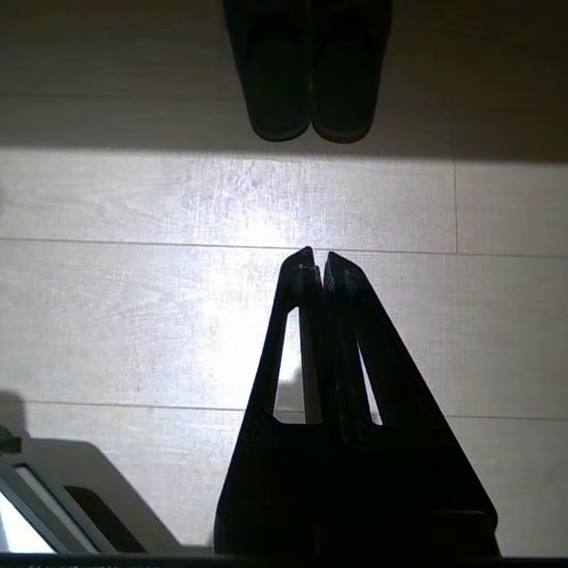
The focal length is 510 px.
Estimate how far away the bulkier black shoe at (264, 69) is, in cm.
65.6
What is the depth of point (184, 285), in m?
0.622
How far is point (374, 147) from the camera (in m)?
0.651
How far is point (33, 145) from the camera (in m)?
0.650
